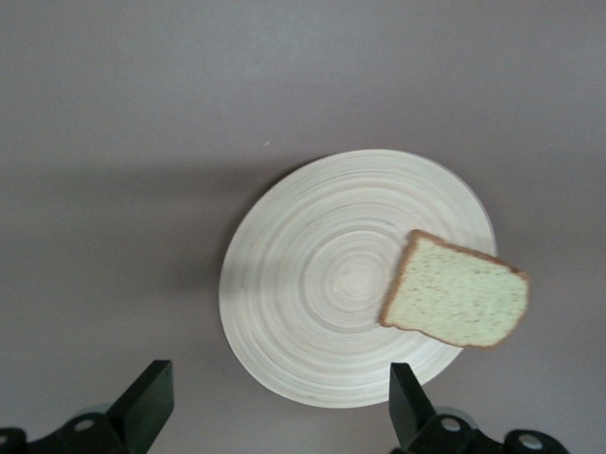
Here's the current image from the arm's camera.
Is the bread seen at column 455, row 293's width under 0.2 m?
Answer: yes
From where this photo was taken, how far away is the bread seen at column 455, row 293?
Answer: 39.5 cm
